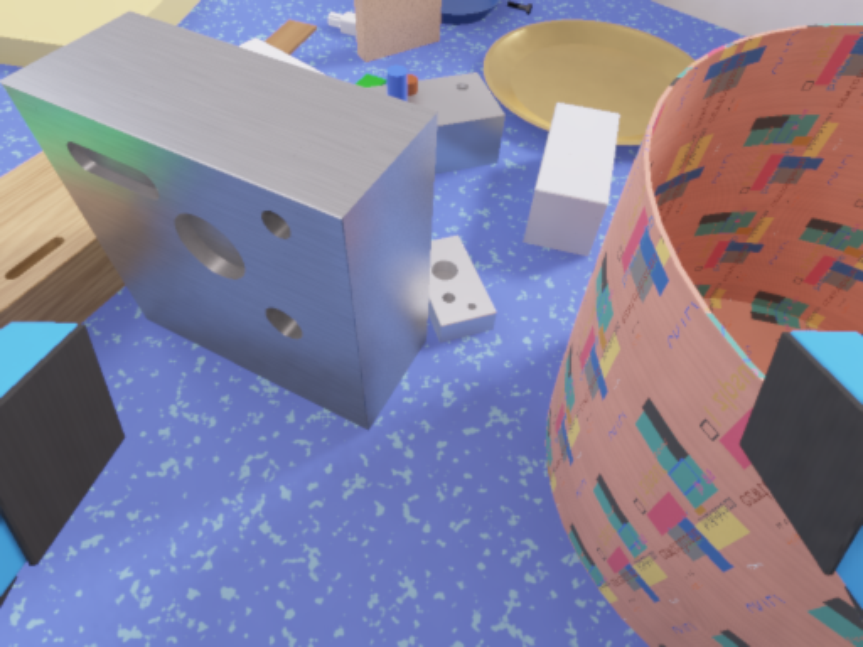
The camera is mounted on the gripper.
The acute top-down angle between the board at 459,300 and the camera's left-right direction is 72 deg.
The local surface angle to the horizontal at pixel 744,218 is 88 deg.
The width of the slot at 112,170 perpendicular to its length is 1.5 centimetres.
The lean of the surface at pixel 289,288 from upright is 0 deg.
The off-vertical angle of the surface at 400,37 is 0 deg.
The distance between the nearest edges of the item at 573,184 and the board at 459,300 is 4.8 centimetres.
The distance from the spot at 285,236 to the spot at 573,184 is 21.9 centimetres.
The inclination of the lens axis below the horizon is 53 deg.
